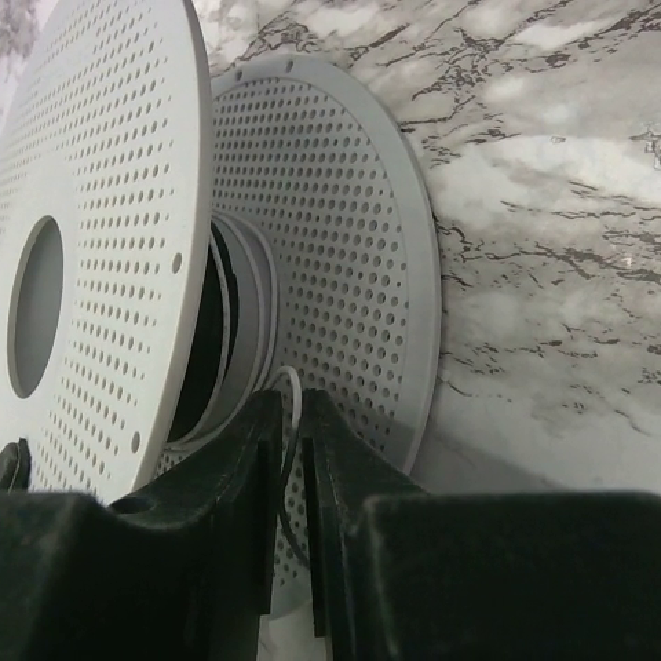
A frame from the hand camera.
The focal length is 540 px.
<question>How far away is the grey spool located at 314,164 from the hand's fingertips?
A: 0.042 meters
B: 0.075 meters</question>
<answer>B</answer>
